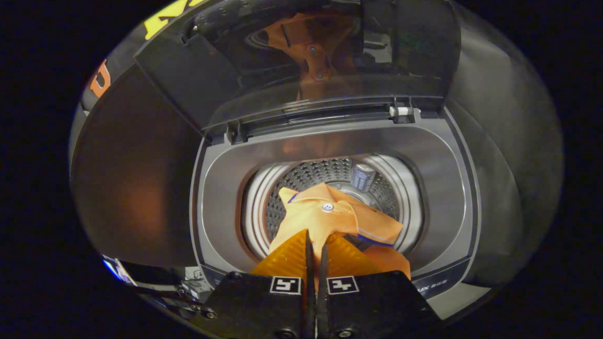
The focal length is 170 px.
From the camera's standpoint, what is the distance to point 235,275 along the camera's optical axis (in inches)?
2.60

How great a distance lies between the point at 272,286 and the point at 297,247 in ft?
0.17

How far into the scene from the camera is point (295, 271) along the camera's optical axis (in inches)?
3.26

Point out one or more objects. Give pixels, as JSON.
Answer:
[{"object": "top-loading washing machine", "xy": [449, 184]}, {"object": "orange garment", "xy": [334, 215]}, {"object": "perforated steel drum", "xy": [313, 176]}]

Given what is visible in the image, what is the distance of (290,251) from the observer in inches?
4.17

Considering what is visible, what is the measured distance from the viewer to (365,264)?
0.09 metres

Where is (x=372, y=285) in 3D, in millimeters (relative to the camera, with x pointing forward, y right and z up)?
(56, 31, -62)

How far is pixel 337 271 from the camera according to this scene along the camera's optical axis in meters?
0.08

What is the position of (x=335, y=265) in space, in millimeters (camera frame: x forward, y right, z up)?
(88, 19, -68)

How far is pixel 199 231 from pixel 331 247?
0.651 ft

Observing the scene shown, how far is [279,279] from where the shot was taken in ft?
0.22

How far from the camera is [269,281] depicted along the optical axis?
0.211ft

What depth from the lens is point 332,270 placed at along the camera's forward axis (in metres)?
0.08
